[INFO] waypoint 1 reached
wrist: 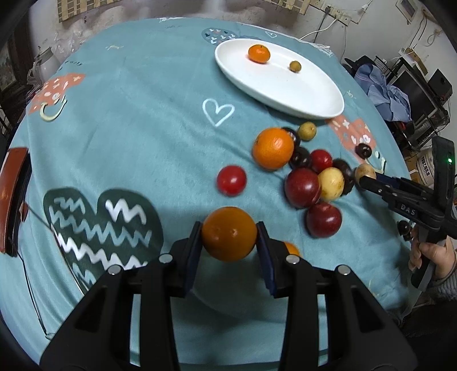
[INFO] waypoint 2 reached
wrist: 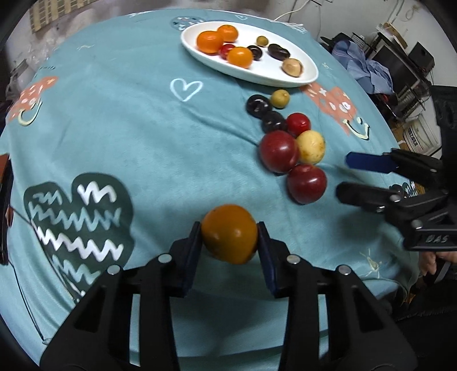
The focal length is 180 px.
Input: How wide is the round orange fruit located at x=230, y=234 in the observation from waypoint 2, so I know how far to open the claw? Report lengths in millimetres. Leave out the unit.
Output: 35
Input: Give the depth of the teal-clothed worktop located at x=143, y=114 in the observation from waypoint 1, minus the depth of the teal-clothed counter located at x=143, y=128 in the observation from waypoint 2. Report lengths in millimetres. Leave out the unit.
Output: 27
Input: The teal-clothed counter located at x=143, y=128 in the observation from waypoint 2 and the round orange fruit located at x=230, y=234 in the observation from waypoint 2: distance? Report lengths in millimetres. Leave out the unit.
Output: 141
